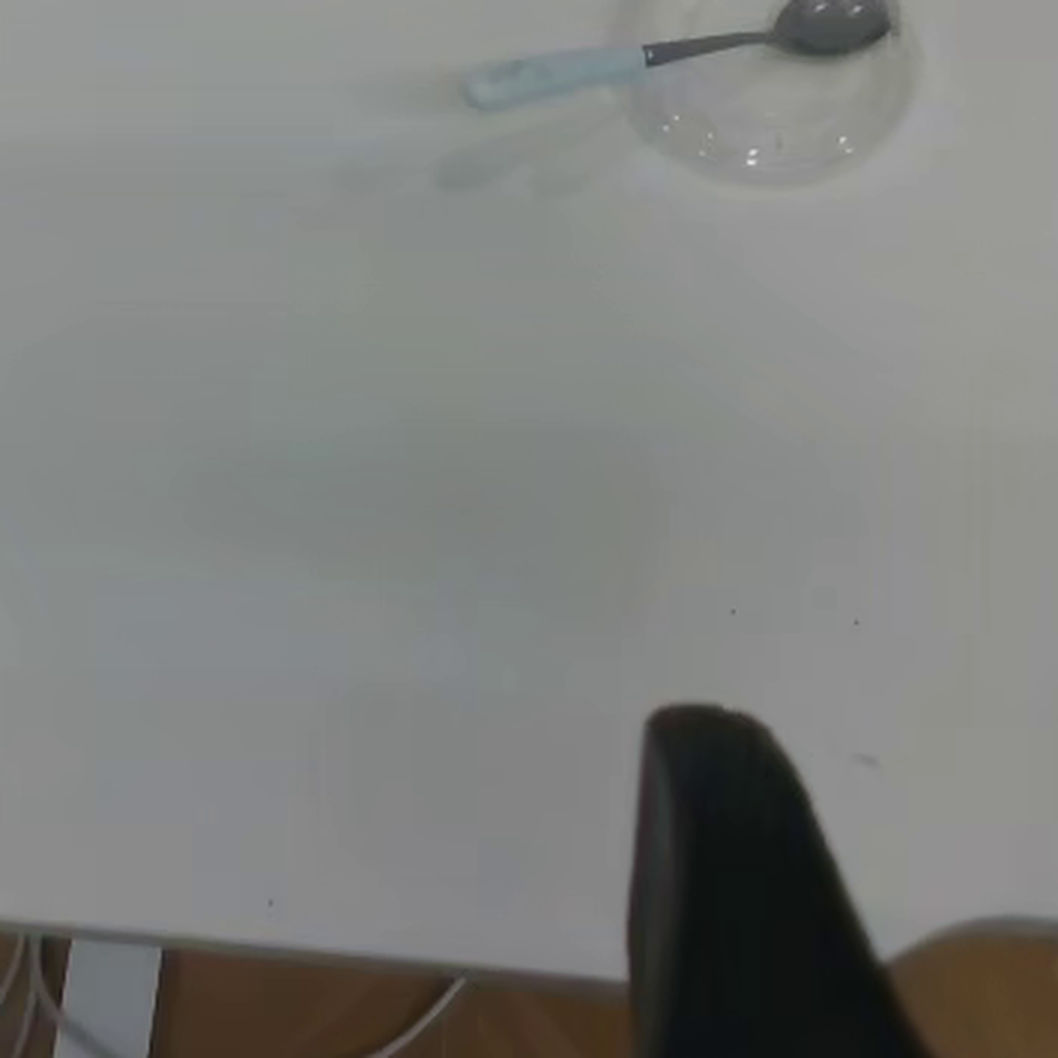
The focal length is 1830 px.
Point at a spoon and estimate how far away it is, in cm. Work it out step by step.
Location: (835, 19)
Endpoints: (463, 87), (892, 9)
Span in the image = sqrt((892 - 463)**2 + (87 - 9)**2) = 436 px
Physical span ~ 13.2 cm
Depth = focal length * physical span / span in the image = 1830 * 13.2 / 436 = 55.4 cm
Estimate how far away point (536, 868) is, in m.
0.46
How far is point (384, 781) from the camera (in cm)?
46.5
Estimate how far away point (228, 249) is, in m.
0.54
